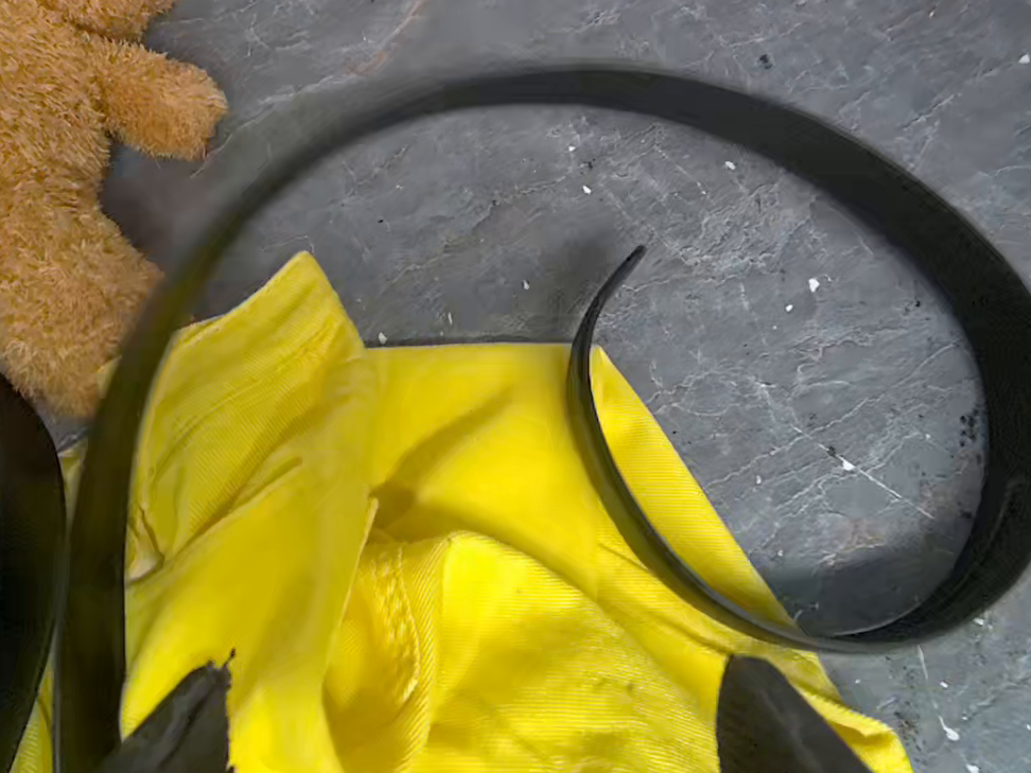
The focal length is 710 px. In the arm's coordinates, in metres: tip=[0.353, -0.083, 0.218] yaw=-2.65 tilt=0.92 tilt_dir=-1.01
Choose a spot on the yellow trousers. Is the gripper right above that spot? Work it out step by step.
Yellow trousers: pixel (454, 585)
Spot straight below the gripper: (522, 692)
Gap right in the picture ≈ -0.023 m
Gap up in the picture ≈ 0.033 m
Picture right, in the arm's axes = (cos(yaw), sin(yaw)) = (cos(-2.65), sin(-2.65)) = (-0.882, -0.472)
Picture up, in the arm's axes = (-sin(yaw), cos(yaw)) = (0.472, -0.882)
Move = gap right * picture right + gap up * picture up = -0.023 * (-0.882, -0.472) + 0.033 * (0.472, -0.882) = (0.036, -0.018) m
Target = tip + move = (0.353, -0.083) + (0.036, -0.018) = (0.389, -0.101) m
Length of the move = sqrt(0.036^2 + (-0.018)^2) = 0.040 m
Lined up (within 0.02 m)? 0.040 >= 0.02, so no
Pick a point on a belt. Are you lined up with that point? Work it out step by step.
Belt: pixel (1002, 321)
Spot straight below the gripper: (522, 692)
Gap right in the picture ≈ 0.210 m
Gap up in the picture ≈ 0.131 m
Picture right, in the arm's axes = (cos(yaw), sin(yaw)) = (cos(-2.65), sin(-2.65)) = (-0.882, -0.472)
Picture up, in the arm's axes = (-sin(yaw), cos(yaw)) = (0.472, -0.882)
Move = gap right * picture right + gap up * picture up = 0.210 * (-0.882, -0.472) + 0.131 * (0.472, -0.882) = (-0.123, -0.215) m
Target = tip + move = (0.353, -0.083) + (-0.123, -0.215) = (0.230, -0.298) m
Length of the move = sqrt((-0.123)^2 + (-0.215)^2) = 0.248 m
Lined up (within 0.02 m)? 0.248 >= 0.02, so no
